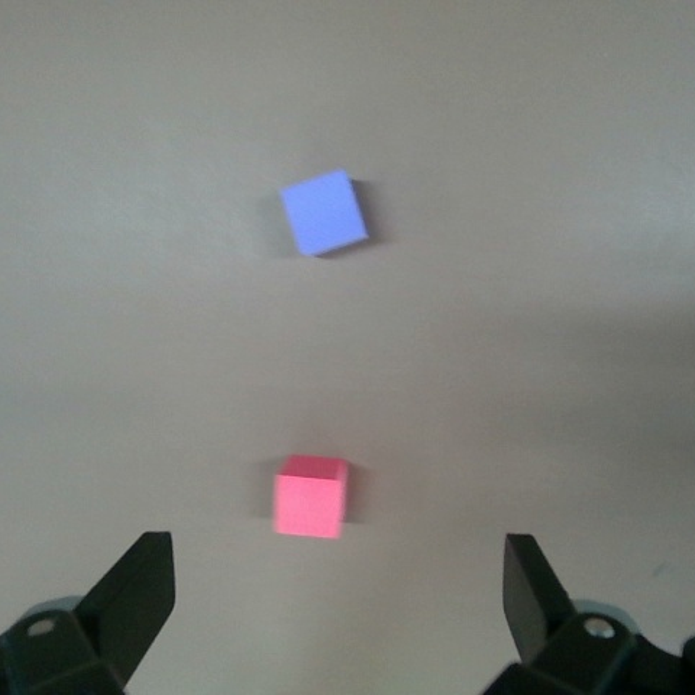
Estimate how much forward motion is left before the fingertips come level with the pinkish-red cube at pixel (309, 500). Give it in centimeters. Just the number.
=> 38.0
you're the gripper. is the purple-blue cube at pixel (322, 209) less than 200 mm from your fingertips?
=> no
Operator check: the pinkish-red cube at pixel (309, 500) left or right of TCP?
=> left
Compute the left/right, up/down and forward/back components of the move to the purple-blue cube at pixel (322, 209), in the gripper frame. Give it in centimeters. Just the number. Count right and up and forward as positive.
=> (-3.7, 16.1, 35.5)
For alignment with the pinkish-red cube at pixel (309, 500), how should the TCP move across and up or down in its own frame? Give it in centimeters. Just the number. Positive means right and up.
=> (-5.4, -11.6)
